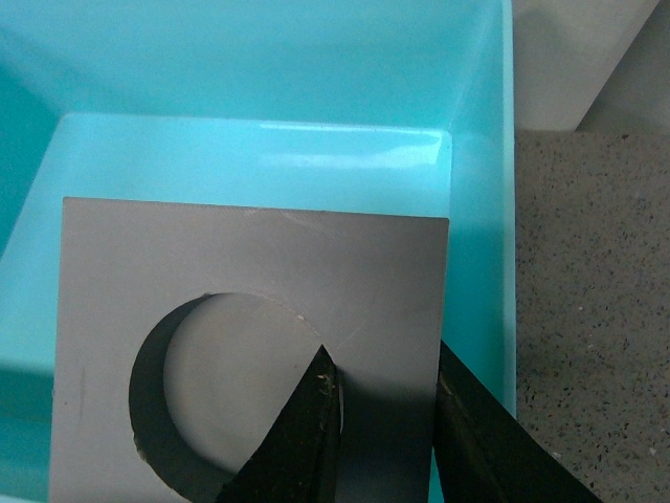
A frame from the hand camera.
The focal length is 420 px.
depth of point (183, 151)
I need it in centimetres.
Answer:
30.0
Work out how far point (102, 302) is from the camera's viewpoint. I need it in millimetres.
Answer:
93
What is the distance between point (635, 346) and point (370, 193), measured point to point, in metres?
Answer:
0.176
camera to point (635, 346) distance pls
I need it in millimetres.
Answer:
227
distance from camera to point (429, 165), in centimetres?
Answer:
27.7
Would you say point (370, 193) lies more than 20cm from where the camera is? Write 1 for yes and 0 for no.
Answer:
1
